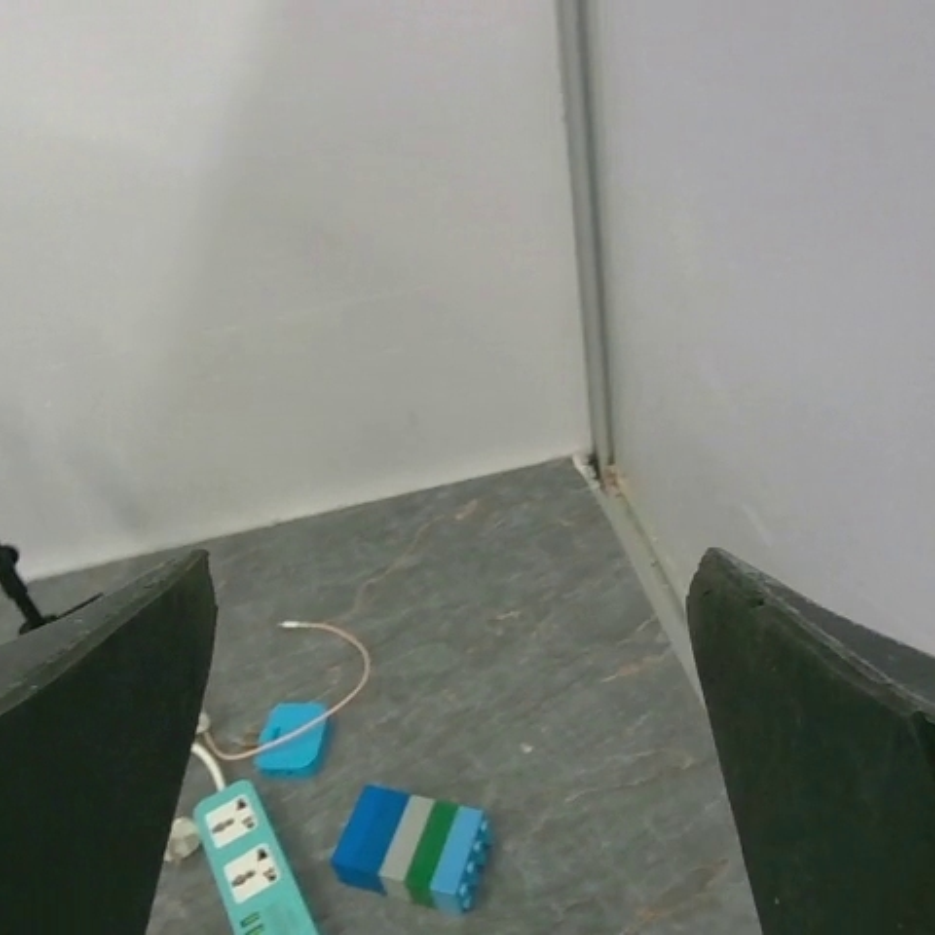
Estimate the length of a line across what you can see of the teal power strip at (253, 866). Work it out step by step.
Actual size ≈ 5.0 cm
Opposite edges: (217, 882), (284, 854)
Size in pixels = √((284 - 217)² + (882 - 854)²) = 73 px
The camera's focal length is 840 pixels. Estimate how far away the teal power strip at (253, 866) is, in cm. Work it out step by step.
Depth = focal length · actual size / size in pixels = 840 · 5.0 / 73 = 57.5 cm
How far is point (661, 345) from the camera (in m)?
0.739
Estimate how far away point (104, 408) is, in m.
0.893
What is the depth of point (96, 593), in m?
0.941
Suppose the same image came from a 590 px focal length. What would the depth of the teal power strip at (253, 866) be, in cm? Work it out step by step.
Depth = focal length · actual size / size in pixels = 590 · 5.0 / 73 = 40.4 cm
